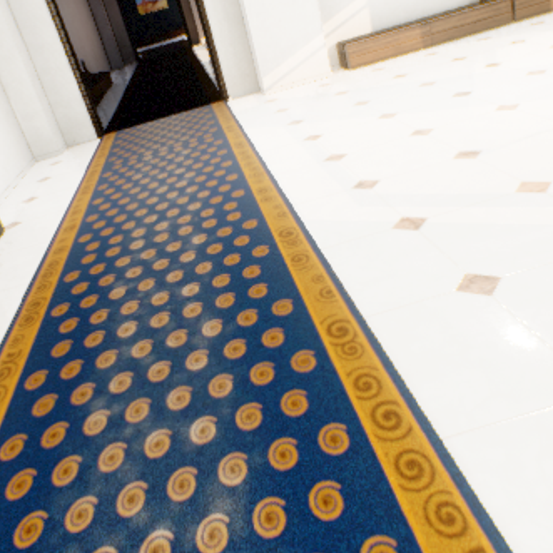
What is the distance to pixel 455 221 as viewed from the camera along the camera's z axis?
10.0 feet

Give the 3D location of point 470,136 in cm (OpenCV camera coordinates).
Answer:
(147, -109, 416)

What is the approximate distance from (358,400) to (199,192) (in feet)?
9.36

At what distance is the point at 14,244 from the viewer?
4434 millimetres

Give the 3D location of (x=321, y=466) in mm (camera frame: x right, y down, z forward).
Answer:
(140, 617, 1808)

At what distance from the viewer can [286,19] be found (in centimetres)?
709

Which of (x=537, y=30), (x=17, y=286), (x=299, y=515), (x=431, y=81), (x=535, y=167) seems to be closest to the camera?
(x=299, y=515)

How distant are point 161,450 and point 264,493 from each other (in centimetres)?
47

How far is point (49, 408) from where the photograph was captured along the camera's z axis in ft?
7.80

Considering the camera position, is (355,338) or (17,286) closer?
(355,338)

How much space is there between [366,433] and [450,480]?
1.01ft

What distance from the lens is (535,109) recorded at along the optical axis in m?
4.34

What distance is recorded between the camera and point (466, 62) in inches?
247

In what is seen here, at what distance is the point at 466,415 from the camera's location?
1.88 m

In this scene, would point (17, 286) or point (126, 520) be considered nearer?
point (126, 520)

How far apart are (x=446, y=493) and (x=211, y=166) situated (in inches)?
156

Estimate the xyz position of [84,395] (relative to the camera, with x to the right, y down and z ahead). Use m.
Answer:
(-0.88, 0.53, 2.41)

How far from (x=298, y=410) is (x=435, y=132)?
3144 mm

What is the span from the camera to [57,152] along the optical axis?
287 inches

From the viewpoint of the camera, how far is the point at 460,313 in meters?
2.35

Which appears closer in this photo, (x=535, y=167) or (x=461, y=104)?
(x=535, y=167)

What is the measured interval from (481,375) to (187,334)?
1.34m

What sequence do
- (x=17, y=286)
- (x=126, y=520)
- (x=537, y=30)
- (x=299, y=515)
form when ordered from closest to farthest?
(x=299, y=515)
(x=126, y=520)
(x=17, y=286)
(x=537, y=30)
